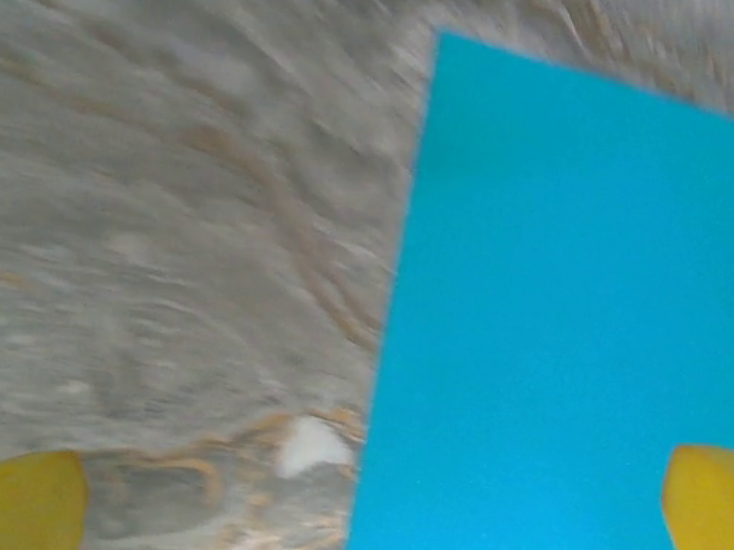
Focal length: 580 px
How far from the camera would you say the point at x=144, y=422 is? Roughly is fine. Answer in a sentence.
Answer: The point at x=144, y=422 has a depth from the camera of 155 mm.
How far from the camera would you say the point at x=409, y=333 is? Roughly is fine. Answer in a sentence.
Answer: The point at x=409, y=333 has a depth from the camera of 173 mm.
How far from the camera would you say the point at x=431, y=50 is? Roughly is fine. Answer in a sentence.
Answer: The point at x=431, y=50 has a depth from the camera of 164 mm.
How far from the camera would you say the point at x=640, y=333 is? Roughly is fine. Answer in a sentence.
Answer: The point at x=640, y=333 has a depth from the camera of 195 mm.
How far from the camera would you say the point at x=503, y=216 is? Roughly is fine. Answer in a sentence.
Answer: The point at x=503, y=216 has a depth from the camera of 176 mm.
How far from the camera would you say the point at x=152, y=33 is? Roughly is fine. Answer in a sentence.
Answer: The point at x=152, y=33 has a depth from the camera of 143 mm.
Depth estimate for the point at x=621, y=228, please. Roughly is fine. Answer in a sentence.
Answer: The depth of the point at x=621, y=228 is 188 mm.
